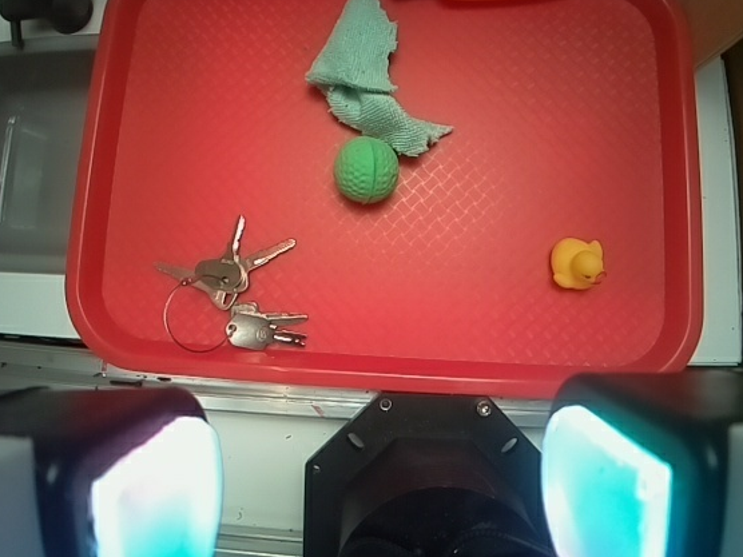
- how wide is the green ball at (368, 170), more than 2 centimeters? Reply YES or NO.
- YES
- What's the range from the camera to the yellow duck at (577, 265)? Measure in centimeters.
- about 28 centimeters
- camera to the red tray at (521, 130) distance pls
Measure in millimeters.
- about 309 millimeters
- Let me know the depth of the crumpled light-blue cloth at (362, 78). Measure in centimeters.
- about 30 centimeters
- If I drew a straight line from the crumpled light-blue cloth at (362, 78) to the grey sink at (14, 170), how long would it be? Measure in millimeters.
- about 279 millimeters
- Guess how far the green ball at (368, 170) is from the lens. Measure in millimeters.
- about 283 millimeters
